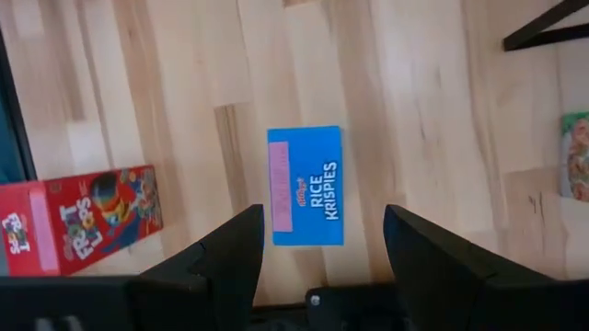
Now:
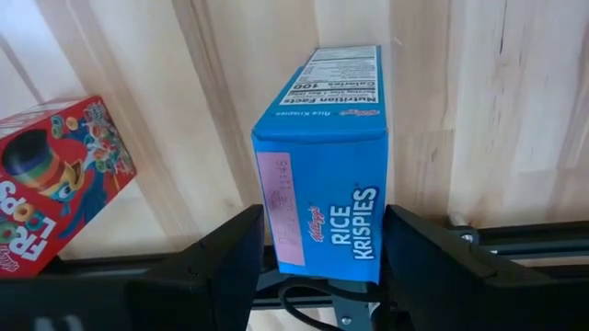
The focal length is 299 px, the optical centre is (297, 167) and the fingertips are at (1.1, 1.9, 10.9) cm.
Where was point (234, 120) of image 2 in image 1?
[243, 189]
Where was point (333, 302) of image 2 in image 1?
out of view
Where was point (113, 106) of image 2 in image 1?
[160, 174]
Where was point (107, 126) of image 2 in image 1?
[152, 186]
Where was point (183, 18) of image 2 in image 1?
[219, 120]
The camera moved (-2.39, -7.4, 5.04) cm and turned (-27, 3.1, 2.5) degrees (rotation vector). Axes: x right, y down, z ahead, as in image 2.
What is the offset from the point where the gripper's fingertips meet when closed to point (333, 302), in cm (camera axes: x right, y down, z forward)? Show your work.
In image 1: out of view, so can't triangulate
Estimated depth ≈ 25.3 cm
Right of the camera ≈ 3.0 cm
Down from the camera ≈ 11.6 cm
From the fingertips = (right, down, depth) - fingertips = (3.0, 11.6, 25.3) - (1.1, 1.9, 10.9) = (1.9, 9.7, 14.4) cm
If I closed now, would that point be between the fingertips? no
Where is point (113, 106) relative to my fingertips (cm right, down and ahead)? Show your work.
In image 1: (160, 174)
Lens distortion: small
With the camera's turn undone = (160, 174) rotated by (27, -3.1, -2.5) degrees = (121, 29)
Shift in y = 29 - 106 = -77 px
Pixels from centre = 29 - 167 = -138 px
Depth = (focal length * move down - pixels from centre * move ahead) / shift = (299 * (-7.4) - (-138) * 5.04) / (-77) = (-2212.6 - (-695.52)) / (-77) = -1517.08 / (-77) = 19.7 cm
Right of the camera ≈ -12.3 cm
Down from the camera ≈ -4.1 cm
From the fingertips = (right, down, depth) - fingertips = (-12.3, -4.1, 19.7) - (1.1, 1.9, 10.9) = (-13.4, -6.0, 8.8) cm
If I closed now, would that point be between the fingertips? no
